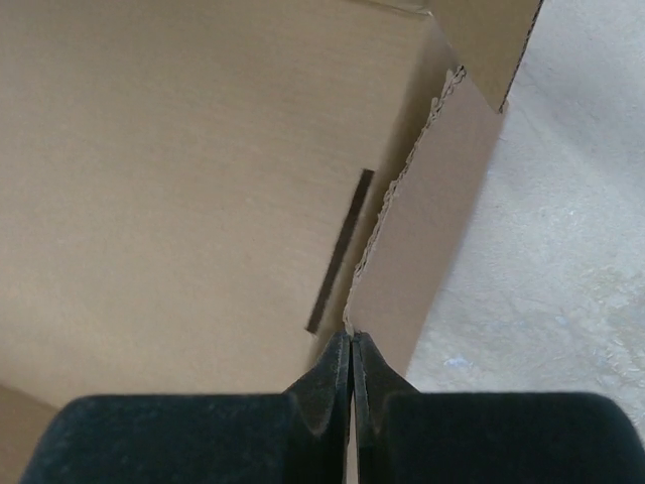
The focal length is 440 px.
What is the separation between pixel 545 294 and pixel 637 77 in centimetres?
10.7

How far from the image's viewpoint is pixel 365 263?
5.75 inches

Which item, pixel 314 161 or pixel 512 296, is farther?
pixel 512 296

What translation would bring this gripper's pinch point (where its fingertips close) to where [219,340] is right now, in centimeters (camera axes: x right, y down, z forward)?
(-5.1, 1.1, 3.0)

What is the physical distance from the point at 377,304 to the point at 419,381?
7.2 cm

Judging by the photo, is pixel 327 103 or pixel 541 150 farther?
pixel 541 150

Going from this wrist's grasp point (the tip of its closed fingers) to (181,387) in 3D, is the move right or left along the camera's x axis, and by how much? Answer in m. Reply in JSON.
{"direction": "left", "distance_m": 0.070}

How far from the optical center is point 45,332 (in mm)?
221

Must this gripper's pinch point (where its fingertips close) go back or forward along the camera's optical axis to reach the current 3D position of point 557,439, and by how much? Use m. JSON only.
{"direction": "back", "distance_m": 0.117}

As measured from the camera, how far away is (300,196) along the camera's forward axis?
0.164 m

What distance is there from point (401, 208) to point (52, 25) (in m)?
0.177

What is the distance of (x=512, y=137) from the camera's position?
0.193 metres

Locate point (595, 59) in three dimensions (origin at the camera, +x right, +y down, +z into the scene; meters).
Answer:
(0.123, -0.082, 0.187)

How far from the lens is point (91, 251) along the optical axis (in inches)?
8.27

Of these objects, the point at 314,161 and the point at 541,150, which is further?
the point at 541,150

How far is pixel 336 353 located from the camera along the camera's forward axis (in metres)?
0.115

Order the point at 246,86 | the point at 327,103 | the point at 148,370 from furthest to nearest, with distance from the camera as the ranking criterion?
the point at 148,370, the point at 246,86, the point at 327,103

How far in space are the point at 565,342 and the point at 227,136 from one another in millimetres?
178

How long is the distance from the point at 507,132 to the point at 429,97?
0.198 feet

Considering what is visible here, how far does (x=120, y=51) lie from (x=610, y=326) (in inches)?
9.99

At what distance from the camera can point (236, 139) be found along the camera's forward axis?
181 mm

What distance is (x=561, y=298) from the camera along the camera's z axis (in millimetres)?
194

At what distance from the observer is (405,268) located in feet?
0.534

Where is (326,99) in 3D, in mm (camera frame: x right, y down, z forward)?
(2, -52, 159)

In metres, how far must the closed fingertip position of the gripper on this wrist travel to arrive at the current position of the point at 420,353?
0.070

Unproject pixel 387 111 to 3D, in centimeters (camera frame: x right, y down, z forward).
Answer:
(2.3, -4.6, 15.2)

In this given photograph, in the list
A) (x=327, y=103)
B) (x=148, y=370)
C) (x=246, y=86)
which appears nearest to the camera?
(x=327, y=103)
